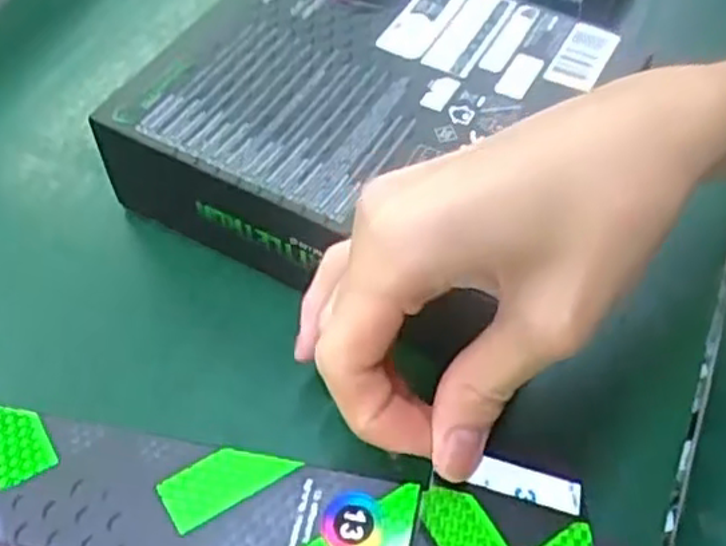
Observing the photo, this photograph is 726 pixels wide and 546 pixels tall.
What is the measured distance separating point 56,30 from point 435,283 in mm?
299

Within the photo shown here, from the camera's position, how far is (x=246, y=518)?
23.4 centimetres

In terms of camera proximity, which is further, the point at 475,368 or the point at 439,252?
the point at 475,368

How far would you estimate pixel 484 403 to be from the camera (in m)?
0.238

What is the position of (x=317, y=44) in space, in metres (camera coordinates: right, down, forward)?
(-0.019, -0.095, 0.344)

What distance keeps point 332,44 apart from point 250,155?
0.216 feet

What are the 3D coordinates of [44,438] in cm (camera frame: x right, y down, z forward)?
(-9.3, 4.8, 24.8)

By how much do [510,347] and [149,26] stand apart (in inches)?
11.54

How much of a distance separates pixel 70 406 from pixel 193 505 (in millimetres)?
107

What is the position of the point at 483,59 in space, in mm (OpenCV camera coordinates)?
(51, -91, 350)

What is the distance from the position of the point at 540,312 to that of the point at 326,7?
0.635 feet

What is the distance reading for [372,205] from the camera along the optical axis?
0.228 meters

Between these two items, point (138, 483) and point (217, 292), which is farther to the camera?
point (217, 292)

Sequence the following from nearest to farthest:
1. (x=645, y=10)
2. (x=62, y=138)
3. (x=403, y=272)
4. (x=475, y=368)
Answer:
(x=403, y=272) < (x=475, y=368) < (x=62, y=138) < (x=645, y=10)

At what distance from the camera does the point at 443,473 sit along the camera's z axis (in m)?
0.243

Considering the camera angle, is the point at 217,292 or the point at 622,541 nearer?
the point at 622,541

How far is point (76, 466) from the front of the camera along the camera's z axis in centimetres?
24.3

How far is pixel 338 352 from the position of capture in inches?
8.98

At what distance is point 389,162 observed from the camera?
31.9 cm

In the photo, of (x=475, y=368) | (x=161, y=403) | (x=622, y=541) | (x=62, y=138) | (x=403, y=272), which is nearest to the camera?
(x=403, y=272)

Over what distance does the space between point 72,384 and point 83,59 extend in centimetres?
17.6

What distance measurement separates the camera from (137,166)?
1.074 feet

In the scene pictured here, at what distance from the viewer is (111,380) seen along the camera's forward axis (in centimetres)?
32.6
